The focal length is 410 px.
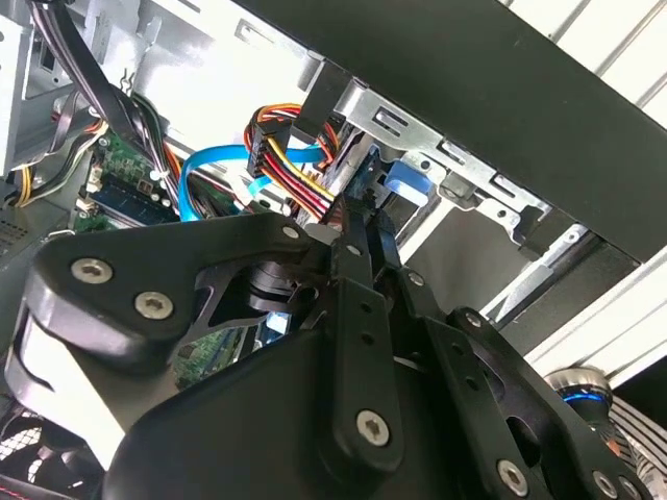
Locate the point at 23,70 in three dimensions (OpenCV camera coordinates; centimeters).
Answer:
(-10.7, -6.1, 14.1)

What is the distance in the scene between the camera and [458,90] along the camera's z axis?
0.389 ft

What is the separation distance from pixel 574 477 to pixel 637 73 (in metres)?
0.297

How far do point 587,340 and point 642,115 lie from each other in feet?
1.120

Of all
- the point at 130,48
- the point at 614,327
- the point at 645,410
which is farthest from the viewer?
the point at 645,410

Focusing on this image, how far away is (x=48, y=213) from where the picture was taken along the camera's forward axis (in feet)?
1.116

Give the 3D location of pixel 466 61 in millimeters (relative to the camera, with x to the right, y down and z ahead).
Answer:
(38, -52, 115)

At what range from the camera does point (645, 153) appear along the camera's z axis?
0.408ft

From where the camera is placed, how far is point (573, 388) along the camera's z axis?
40.4 cm

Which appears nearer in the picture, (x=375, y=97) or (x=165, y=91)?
(x=375, y=97)

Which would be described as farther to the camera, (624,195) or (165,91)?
(165,91)

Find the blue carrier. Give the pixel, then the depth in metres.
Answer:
(401, 186), 0.149 metres

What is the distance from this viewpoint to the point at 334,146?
206 millimetres

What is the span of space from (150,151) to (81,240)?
185 mm

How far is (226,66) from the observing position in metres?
0.287

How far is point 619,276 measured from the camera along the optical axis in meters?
0.148

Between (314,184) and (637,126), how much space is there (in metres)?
0.106

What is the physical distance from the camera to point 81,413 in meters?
0.068
